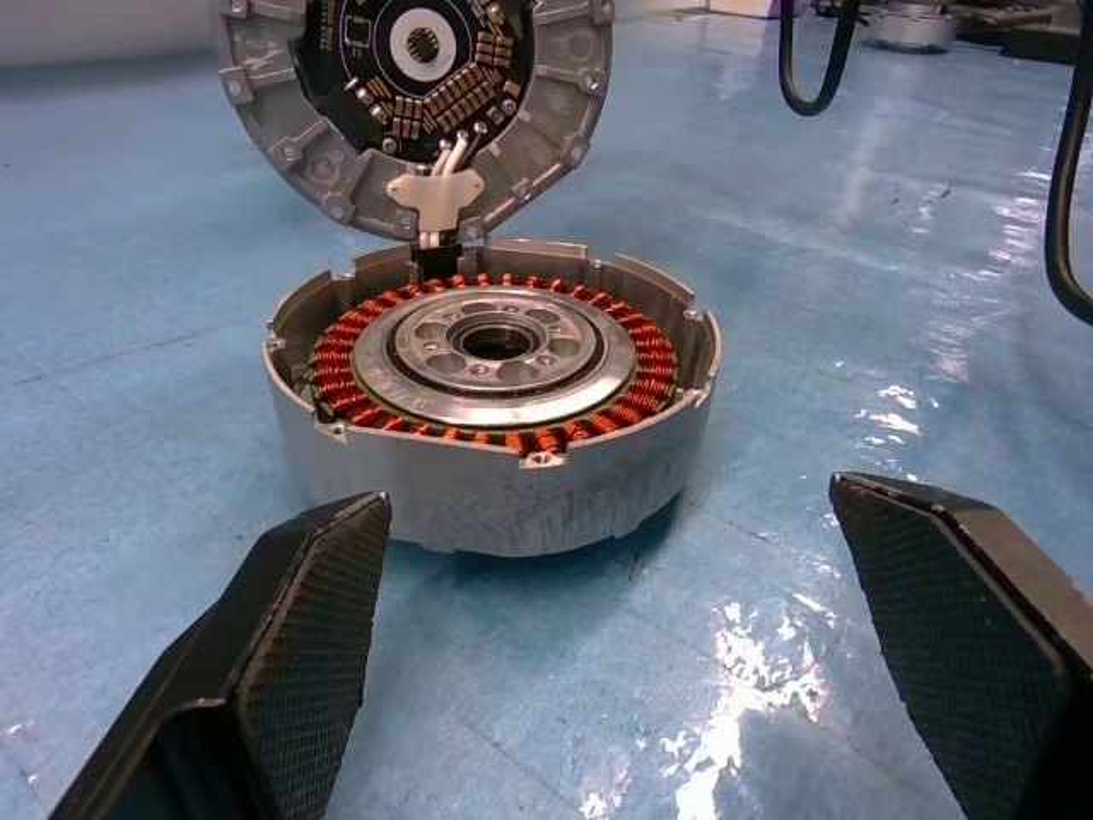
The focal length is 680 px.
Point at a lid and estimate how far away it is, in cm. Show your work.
Position in the image: (350, 93)
Edges: (245, 123), (595, 123)
Apparent size = 595 − 245 = 350 px
Actual size ≈ 8.0 cm
Distance from the camera = focal length × actual size / apparent size = 680 × 8.0 / 350 = 15.5 cm
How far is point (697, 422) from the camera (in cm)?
12.2
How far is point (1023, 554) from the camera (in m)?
0.071
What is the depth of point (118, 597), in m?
0.114
